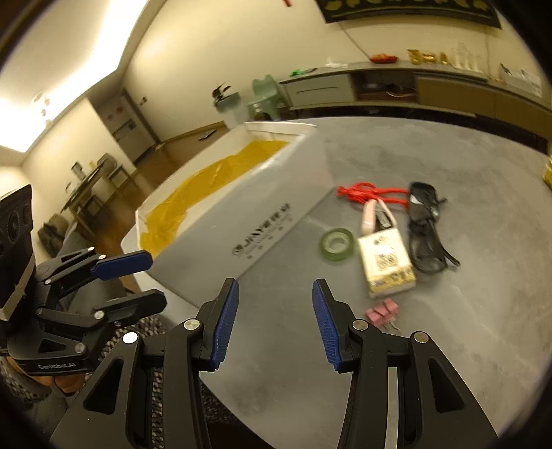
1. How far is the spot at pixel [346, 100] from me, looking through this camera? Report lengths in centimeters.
128.3 cm
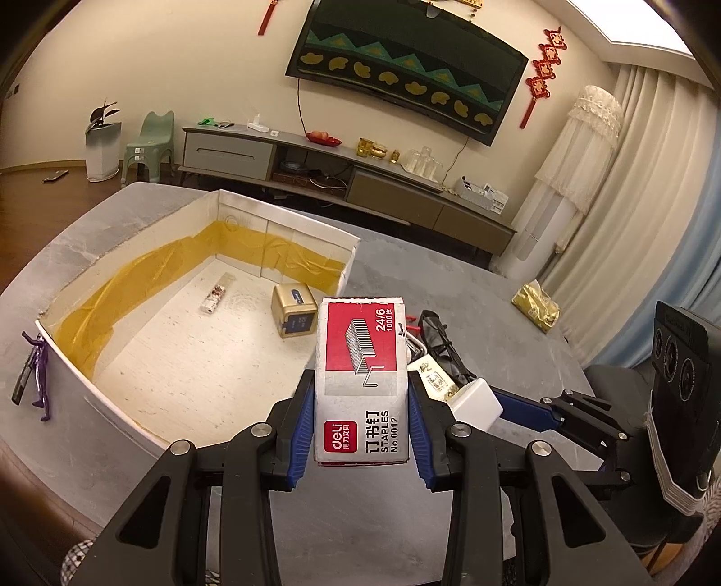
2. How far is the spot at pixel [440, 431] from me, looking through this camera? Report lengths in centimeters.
7.7 cm
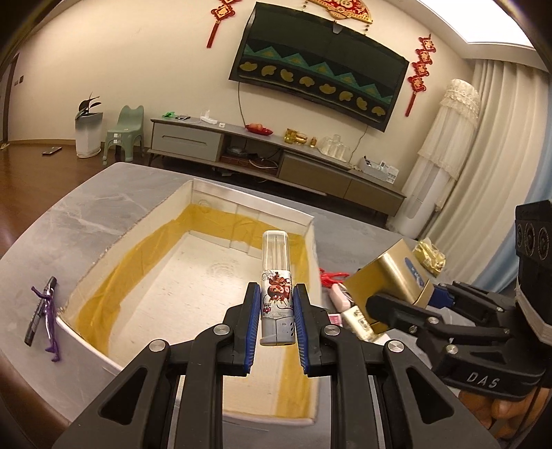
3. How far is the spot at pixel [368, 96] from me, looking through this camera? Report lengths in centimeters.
139.9 cm
